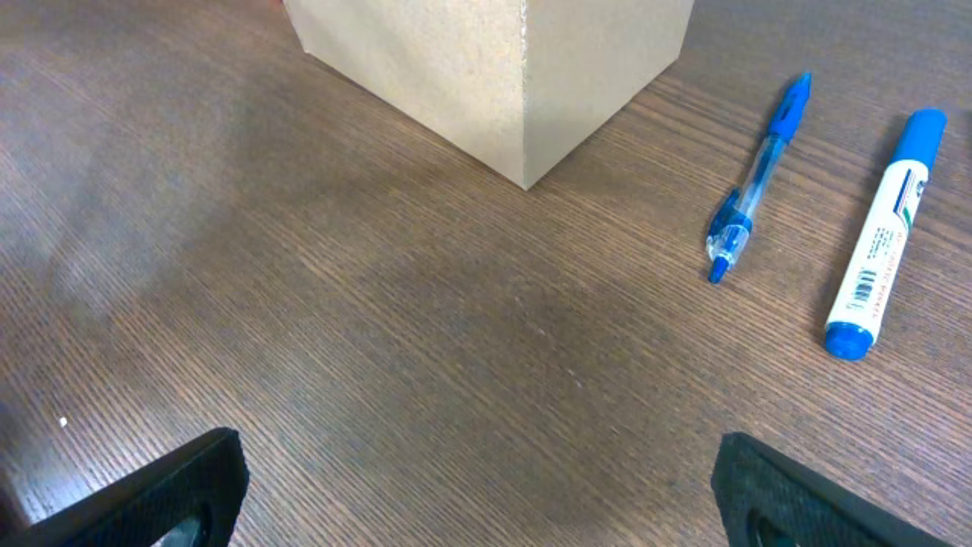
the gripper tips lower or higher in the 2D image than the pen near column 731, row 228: lower
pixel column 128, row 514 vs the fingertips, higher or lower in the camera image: lower
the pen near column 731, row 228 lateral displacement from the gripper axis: right by 10.7 cm
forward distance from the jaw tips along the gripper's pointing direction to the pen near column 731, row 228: 13.0 cm
